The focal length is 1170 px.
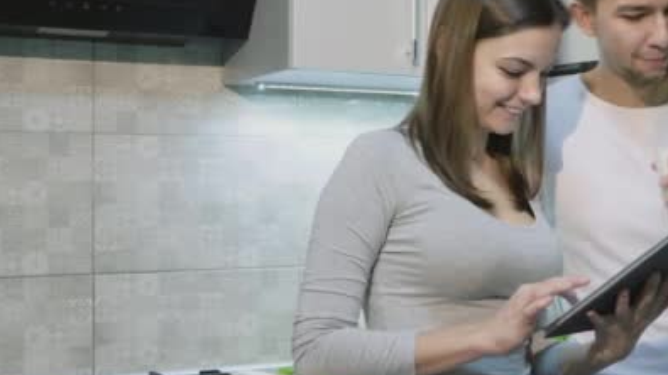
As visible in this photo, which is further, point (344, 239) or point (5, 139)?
point (5, 139)

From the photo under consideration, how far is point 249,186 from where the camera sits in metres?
2.43

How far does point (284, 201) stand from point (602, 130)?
1057 mm

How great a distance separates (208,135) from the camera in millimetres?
2388

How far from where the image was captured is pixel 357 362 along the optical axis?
47.0 inches

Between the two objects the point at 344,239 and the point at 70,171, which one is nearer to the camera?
the point at 344,239

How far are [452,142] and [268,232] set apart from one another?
1.21 meters

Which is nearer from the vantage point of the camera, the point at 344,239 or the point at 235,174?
the point at 344,239

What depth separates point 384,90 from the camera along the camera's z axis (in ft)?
7.90

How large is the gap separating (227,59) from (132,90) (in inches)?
7.9

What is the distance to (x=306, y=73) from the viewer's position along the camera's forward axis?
7.12ft

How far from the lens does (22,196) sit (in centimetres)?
224

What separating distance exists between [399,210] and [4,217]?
120 centimetres

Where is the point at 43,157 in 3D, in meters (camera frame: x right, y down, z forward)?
(-0.55, -0.06, 2.26)

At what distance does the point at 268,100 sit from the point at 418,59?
384mm

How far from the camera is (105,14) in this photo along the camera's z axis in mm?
2162

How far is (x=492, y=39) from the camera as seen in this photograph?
1.28m

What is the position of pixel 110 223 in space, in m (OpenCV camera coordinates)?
(-0.43, 0.07, 2.31)

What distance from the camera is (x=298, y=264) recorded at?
2490 mm

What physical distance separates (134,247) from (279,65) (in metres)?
0.49

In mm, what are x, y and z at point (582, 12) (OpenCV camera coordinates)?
(326, -229, 1518)
